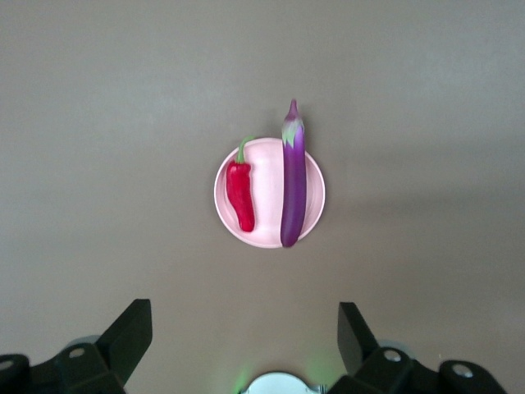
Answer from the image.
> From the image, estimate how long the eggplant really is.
about 245 mm
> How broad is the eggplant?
about 35 mm
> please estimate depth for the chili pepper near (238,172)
about 544 mm
